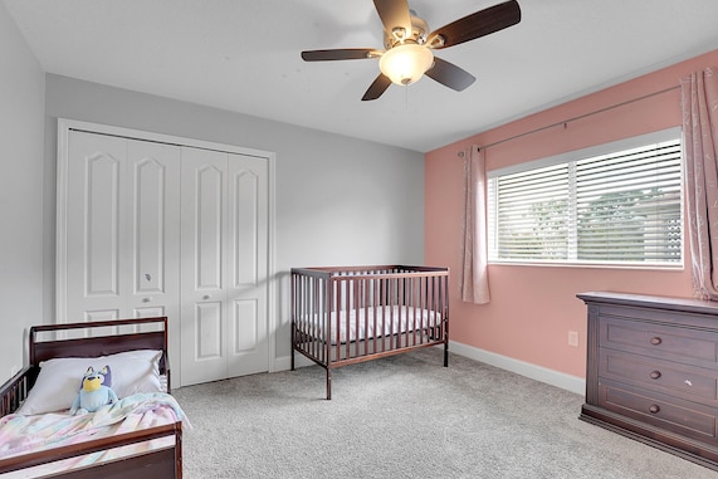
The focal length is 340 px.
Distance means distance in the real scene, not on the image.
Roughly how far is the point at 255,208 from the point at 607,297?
9.15 ft

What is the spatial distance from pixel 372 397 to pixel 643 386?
1727 millimetres

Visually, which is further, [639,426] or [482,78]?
[482,78]

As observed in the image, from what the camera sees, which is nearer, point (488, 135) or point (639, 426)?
point (639, 426)

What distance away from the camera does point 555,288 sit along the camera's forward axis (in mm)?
2946

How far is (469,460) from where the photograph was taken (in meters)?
1.83

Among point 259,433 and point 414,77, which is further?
point 259,433

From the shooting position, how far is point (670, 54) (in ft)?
7.39

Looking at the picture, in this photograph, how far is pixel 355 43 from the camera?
210 centimetres

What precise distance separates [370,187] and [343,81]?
1500mm

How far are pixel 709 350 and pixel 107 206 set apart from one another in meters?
3.89

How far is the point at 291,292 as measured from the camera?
330 centimetres

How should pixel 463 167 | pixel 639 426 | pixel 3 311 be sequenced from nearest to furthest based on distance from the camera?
1. pixel 3 311
2. pixel 639 426
3. pixel 463 167

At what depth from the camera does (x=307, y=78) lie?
2475 mm

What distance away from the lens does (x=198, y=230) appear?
9.45 feet

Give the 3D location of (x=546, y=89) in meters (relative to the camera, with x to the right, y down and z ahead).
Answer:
(1.43, -1.14, 2.71)

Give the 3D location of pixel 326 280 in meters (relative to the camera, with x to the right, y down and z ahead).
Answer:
(-0.26, 0.33, 2.73)

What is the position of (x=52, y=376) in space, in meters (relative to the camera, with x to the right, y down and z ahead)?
(-1.49, 0.67, 1.62)

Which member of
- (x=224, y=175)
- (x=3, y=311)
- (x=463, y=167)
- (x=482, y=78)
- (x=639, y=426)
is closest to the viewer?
(x=3, y=311)

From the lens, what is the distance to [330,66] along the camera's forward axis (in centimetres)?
231

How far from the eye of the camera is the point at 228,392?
8.80 feet

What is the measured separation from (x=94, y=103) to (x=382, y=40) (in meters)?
2.14

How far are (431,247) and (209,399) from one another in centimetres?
284
